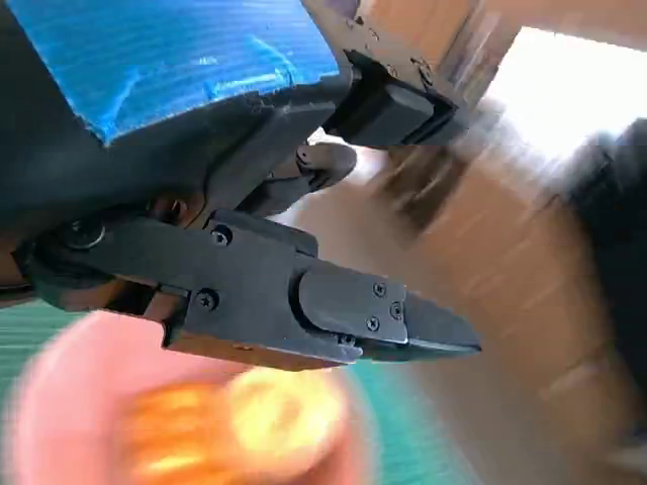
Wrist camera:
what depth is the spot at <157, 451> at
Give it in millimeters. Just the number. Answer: 244
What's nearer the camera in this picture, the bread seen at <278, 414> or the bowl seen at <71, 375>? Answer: bowl
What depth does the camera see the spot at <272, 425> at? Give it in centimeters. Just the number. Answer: 26.9
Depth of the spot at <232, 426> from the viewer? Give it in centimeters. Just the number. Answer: 26.5
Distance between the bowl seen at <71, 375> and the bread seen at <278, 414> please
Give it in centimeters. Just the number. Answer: 13.1
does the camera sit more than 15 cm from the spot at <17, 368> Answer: yes
